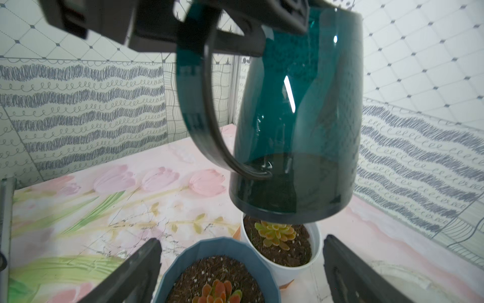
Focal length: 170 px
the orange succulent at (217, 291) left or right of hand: Left
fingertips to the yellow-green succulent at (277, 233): 19.5 centimeters
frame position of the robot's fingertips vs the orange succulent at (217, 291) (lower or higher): Higher
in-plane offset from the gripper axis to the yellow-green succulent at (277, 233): 5.8 centimeters to the right, 14.3 centimeters down
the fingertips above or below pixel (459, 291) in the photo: Above
